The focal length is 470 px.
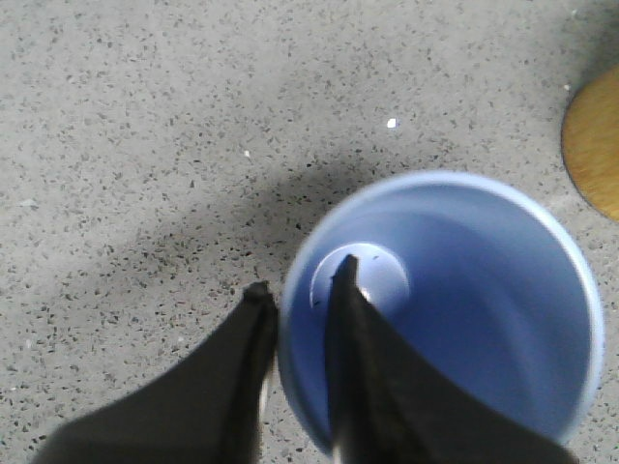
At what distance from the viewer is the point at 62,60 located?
8.94 inches

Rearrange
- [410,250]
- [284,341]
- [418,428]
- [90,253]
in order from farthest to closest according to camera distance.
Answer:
1. [90,253]
2. [410,250]
3. [284,341]
4. [418,428]

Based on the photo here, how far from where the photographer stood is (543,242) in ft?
0.389

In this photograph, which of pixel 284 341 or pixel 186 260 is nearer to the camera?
pixel 284 341

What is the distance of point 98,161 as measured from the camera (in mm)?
221

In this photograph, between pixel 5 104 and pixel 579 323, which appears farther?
pixel 5 104

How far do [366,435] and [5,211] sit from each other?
0.205 meters

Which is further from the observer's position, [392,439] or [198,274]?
[198,274]

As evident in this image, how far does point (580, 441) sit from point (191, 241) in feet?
0.639

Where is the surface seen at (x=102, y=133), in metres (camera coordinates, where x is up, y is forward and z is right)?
(0.036, 0.223, -0.097)

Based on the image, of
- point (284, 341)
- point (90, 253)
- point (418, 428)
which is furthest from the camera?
point (90, 253)

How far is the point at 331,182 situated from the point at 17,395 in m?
0.165

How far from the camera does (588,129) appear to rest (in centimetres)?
21.2

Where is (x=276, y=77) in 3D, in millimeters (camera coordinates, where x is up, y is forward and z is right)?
(64, 230, -17)

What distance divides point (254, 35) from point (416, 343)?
0.161m

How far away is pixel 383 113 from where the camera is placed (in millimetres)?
229

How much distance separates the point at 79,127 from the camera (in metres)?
0.223

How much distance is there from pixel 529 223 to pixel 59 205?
0.195 m

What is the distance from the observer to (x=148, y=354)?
0.684 feet

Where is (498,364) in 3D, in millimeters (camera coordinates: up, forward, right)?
(-45, 138, 54)

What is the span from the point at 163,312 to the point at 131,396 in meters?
0.149

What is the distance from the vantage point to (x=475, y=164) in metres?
0.227

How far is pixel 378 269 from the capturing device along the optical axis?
7.95 inches
